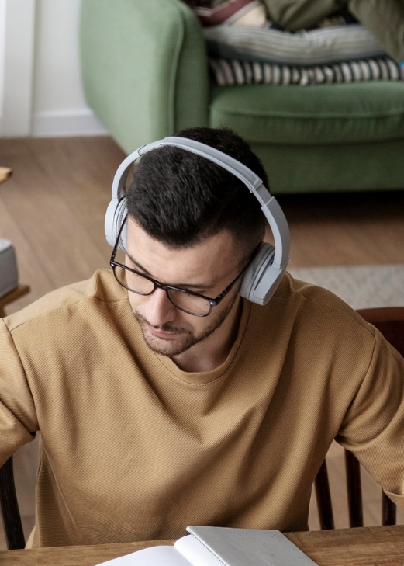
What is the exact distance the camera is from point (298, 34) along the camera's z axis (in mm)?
4030

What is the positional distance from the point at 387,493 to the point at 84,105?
340cm

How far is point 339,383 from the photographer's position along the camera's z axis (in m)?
1.50

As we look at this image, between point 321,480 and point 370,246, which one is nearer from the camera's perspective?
point 321,480

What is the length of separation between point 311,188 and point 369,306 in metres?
0.60

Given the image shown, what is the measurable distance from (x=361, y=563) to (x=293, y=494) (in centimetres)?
16

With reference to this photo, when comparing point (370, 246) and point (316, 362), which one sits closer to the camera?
point (316, 362)

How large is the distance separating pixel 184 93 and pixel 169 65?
0.10 meters

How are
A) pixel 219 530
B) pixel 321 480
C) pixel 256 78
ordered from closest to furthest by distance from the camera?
pixel 219 530, pixel 321 480, pixel 256 78

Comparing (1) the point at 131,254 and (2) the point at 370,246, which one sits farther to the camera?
(2) the point at 370,246

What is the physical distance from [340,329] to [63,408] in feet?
1.09

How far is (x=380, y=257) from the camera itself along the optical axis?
3879 mm

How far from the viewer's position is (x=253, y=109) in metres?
3.83

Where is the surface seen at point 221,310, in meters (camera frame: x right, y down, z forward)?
(0.02, 0.03, 1.39)

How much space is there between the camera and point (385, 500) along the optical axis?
1654mm

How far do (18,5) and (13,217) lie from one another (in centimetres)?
92

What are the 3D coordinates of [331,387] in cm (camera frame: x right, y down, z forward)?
(15, 12, 150)

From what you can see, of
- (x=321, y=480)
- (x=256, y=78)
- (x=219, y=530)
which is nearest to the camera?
(x=219, y=530)

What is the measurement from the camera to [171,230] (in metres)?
1.34

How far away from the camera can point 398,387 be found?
1.52 meters

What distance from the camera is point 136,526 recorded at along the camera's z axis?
1.50m

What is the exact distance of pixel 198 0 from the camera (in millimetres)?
4120

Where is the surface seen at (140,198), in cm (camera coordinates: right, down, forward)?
(-6, -9, 135)
